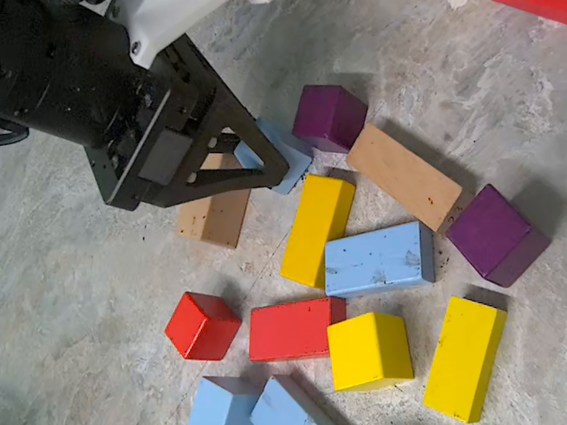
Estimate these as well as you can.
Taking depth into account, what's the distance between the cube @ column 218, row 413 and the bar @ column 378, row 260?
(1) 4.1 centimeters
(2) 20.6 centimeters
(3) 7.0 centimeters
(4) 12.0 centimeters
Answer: (4)
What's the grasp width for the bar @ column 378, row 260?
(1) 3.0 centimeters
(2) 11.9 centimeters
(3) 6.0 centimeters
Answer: (1)
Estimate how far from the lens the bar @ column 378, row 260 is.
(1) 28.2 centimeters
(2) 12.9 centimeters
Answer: (1)
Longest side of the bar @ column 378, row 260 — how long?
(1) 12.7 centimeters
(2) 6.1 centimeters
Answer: (2)
